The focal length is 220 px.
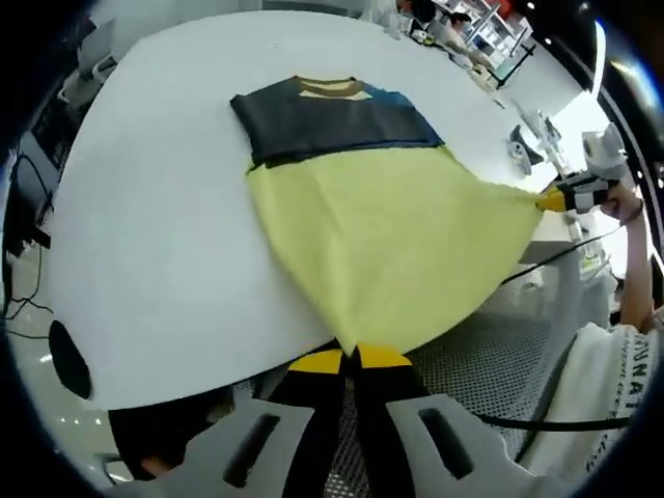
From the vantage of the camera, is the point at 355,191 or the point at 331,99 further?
the point at 331,99

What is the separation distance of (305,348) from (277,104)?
0.31m

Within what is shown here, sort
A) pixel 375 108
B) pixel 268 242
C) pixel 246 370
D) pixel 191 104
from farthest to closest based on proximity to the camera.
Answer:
pixel 375 108, pixel 191 104, pixel 268 242, pixel 246 370

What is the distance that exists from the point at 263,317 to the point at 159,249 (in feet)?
0.42

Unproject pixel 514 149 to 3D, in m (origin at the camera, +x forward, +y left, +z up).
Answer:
(0.500, -0.590, 0.330)

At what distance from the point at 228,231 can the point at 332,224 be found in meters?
0.11

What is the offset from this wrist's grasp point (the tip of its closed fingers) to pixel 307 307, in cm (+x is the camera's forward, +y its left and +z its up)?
(7.2, 2.5, -0.4)

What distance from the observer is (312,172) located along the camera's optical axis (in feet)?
0.80

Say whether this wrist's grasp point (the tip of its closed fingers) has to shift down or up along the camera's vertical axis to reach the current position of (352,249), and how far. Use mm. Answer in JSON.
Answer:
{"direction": "up", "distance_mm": 50}

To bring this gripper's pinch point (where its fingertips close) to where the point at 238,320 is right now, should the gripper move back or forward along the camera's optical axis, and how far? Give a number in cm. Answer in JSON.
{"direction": "forward", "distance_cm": 5.0}

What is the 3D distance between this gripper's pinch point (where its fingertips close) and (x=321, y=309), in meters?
0.07

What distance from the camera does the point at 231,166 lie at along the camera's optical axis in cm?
21.7

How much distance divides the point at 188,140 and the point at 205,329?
9.01 inches

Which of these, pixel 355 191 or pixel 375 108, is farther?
pixel 375 108

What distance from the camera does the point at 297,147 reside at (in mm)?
243

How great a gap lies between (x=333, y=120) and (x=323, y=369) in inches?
12.08

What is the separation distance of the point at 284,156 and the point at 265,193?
0.183 ft

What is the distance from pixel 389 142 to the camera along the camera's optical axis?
0.982 ft

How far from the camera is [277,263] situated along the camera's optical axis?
0.661 feet

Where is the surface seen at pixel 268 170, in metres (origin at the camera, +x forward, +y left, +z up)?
(0.227, 0.077, 0.087)

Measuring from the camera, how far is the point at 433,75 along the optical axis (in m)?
0.55

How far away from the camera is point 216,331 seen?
0.17 m

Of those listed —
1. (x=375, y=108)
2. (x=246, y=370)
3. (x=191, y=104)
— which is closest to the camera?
(x=246, y=370)

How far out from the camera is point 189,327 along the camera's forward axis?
0.16 metres

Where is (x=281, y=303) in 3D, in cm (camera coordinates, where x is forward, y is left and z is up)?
(19.1, 5.1, -5.0)

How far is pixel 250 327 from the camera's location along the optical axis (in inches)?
6.93
